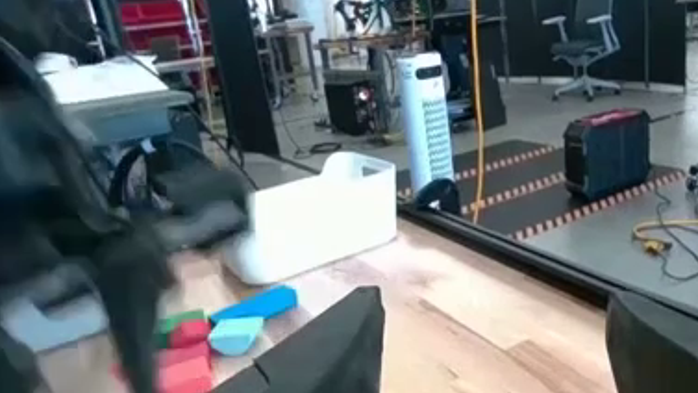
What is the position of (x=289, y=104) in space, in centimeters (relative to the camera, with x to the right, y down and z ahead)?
(-49.0, -79.7, 540.9)

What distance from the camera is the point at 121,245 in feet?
0.89

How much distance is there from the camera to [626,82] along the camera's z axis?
500.2cm

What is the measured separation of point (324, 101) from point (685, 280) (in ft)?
12.29

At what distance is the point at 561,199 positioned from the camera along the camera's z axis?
11.029 feet

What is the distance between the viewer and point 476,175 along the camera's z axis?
13.107 feet

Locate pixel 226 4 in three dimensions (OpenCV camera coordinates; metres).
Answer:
(-0.501, -0.807, 2.656)

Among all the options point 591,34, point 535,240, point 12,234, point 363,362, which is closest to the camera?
point 363,362

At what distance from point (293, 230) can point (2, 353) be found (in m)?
0.38

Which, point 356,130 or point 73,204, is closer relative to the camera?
point 73,204

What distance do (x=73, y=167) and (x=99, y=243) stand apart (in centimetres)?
4.1

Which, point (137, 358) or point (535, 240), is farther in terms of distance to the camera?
point (535, 240)

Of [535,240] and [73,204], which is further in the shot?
[535,240]

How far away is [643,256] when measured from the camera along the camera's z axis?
2497mm

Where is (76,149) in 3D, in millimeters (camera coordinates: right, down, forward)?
(-100, -17, 242)

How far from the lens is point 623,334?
97 millimetres

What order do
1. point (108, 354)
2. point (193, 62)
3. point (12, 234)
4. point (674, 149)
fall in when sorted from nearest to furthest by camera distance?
1. point (12, 234)
2. point (108, 354)
3. point (674, 149)
4. point (193, 62)

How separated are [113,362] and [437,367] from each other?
10.67 inches

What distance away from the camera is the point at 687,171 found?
3370 millimetres

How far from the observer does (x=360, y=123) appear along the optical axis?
5.19 m

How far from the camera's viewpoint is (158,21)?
15.980 ft

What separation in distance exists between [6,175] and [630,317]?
0.21 meters

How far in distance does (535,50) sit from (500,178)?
212.6 cm
